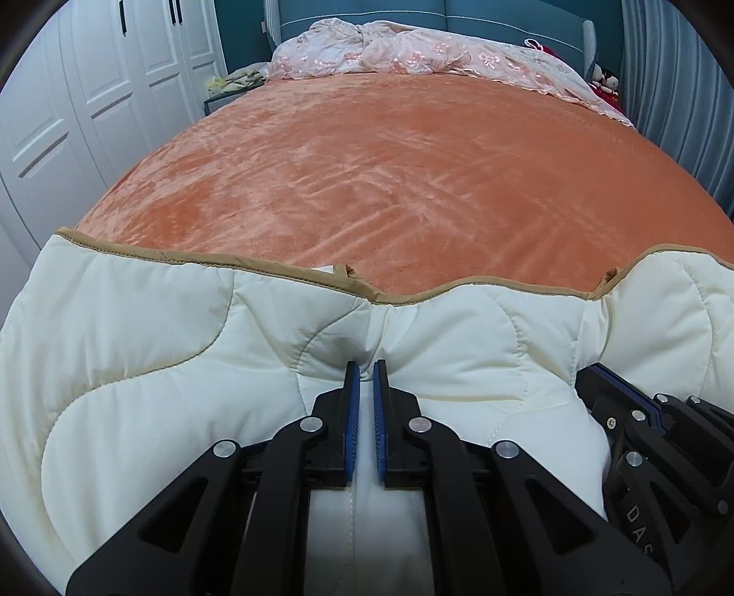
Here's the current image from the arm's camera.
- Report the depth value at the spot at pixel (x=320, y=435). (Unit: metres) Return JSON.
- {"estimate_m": 0.071}
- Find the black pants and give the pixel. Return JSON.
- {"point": null}
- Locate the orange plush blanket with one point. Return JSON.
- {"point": [389, 174]}
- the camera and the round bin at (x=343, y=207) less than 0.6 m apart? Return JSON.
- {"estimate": null}
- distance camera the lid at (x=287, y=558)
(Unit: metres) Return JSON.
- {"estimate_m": null}
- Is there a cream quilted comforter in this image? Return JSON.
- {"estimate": true}
